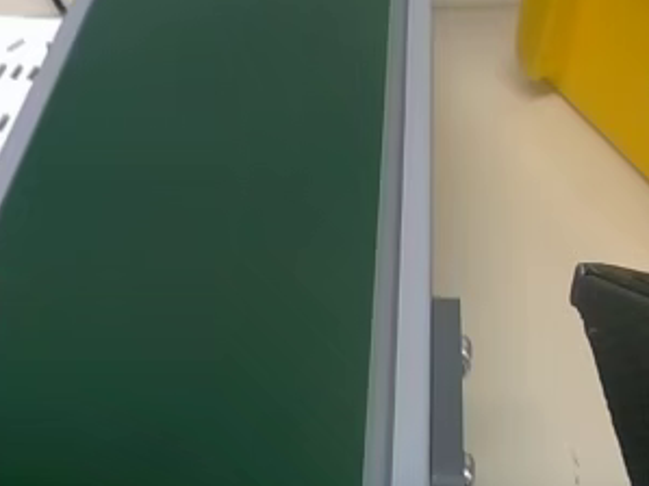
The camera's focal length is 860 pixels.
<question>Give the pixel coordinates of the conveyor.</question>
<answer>(194, 259)</answer>
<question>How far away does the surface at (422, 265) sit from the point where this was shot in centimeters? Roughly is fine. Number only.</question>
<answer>16</answer>
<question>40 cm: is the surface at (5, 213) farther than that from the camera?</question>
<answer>No</answer>
